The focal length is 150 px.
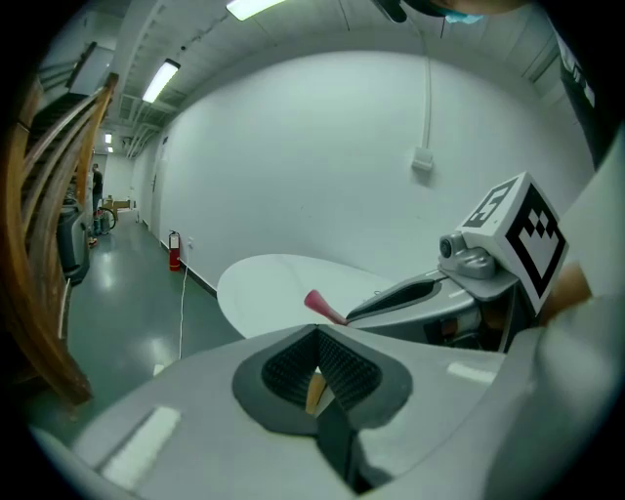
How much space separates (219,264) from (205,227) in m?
0.358

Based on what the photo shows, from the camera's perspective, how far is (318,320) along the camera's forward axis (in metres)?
0.274

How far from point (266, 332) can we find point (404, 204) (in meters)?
0.691

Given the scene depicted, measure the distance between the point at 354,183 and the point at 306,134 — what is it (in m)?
0.400

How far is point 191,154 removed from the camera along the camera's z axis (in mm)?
1127

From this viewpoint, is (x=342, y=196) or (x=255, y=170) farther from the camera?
(x=255, y=170)

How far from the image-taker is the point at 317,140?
2.202ft

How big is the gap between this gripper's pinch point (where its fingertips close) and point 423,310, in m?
0.072

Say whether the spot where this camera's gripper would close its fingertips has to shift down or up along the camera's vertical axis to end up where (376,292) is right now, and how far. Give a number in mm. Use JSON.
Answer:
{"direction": "down", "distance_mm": 88}

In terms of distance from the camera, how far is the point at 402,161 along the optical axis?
1.797ft

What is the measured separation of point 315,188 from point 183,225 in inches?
60.82

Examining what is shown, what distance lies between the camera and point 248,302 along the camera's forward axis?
0.270 m

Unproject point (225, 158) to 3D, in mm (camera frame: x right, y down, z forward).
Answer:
(-690, -720, 936)

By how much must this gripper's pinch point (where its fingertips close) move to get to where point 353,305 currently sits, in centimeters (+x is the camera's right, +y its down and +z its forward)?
(9.4, 8.7, 25.4)

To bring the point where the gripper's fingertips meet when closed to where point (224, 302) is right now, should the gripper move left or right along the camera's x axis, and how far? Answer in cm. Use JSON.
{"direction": "left", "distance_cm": 17.7}

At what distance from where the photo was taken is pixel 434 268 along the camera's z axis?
0.563 m

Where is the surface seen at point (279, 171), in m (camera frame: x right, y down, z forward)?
(-0.196, -0.460, 0.778)

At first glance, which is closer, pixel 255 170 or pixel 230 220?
pixel 255 170

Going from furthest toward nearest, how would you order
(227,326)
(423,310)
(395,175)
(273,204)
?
(227,326), (273,204), (395,175), (423,310)

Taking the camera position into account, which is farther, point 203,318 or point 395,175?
point 203,318

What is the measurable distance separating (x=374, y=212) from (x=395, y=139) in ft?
1.228

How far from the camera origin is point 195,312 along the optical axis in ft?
3.129

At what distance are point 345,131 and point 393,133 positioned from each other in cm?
23.4

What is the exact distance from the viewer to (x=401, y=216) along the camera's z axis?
59.1 cm

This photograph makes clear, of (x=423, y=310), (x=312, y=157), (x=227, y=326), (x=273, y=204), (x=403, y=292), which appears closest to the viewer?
(x=423, y=310)

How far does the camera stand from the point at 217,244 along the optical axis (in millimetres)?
1072

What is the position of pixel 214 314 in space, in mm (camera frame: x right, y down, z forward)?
(-801, 515, 1004)
